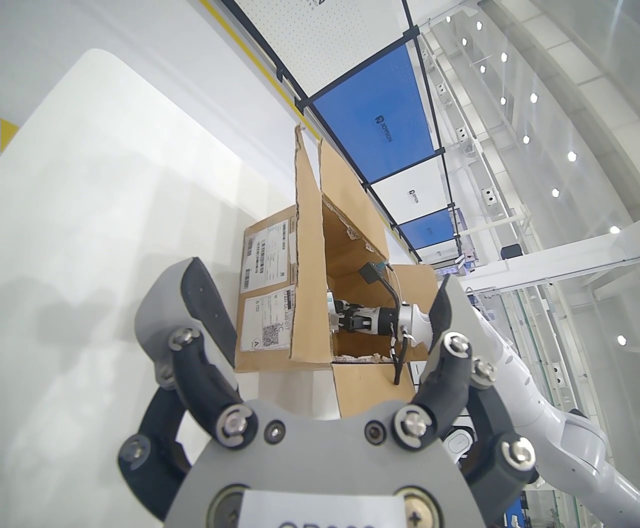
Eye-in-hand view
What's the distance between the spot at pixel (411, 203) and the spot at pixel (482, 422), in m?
3.96
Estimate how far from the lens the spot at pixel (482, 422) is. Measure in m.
0.07
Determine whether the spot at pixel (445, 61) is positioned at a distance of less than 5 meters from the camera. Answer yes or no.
No
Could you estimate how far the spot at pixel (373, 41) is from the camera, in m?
1.80
